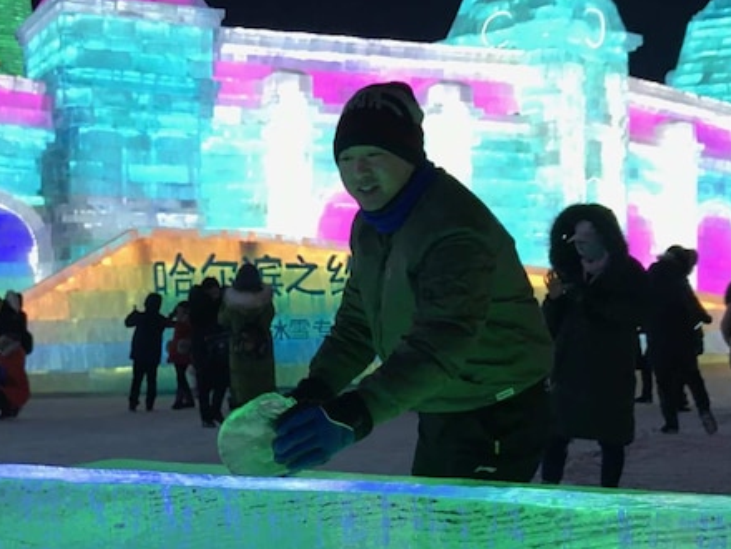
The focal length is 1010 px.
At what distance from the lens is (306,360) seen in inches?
539

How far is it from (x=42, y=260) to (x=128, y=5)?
490 centimetres

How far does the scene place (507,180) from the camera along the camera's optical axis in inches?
890

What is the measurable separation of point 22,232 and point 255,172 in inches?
190

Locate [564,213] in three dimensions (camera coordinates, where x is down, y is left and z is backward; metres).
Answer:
(-0.26, -0.82, -4.34)

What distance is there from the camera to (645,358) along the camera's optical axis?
11.1 metres

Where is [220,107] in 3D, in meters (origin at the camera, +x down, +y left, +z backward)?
(-3.31, 2.87, -19.67)

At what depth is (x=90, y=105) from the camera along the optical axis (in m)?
17.5

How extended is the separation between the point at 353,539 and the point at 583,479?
13.5ft

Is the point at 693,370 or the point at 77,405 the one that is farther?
the point at 77,405

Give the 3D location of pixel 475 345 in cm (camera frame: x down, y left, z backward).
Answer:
(15, -23, -216)

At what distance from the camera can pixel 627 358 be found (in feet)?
14.4

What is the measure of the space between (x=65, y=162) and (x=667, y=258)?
41.0 feet

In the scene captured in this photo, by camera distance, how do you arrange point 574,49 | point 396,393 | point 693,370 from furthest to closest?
1. point 574,49
2. point 693,370
3. point 396,393

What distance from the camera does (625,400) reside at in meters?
4.32

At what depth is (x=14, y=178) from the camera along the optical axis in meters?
17.6

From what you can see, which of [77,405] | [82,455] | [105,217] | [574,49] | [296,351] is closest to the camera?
[82,455]

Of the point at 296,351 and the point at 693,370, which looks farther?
the point at 296,351

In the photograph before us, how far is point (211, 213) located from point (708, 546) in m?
18.4

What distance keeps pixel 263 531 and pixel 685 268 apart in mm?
6301

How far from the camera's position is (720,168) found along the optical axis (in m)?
28.2

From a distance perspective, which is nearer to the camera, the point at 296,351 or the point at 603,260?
the point at 603,260

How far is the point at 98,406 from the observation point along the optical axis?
427 inches
